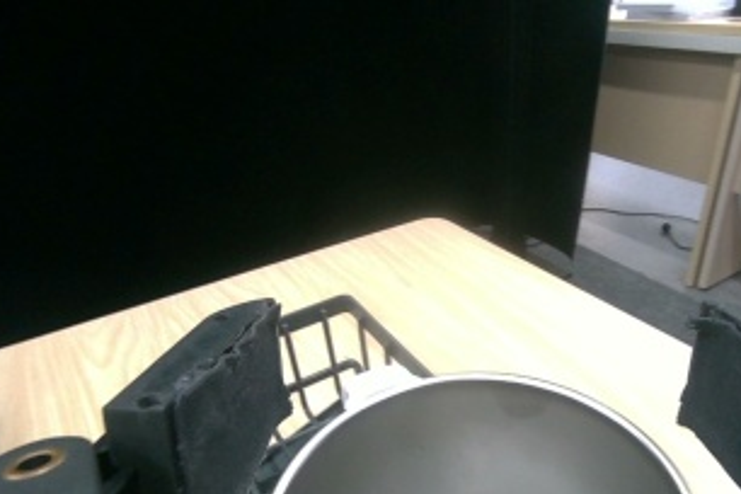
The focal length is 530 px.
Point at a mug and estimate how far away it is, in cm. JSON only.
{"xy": [480, 483], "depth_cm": 14.7}
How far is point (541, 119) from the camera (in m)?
1.30
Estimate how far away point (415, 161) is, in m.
1.11
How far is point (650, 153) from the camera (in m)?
1.64
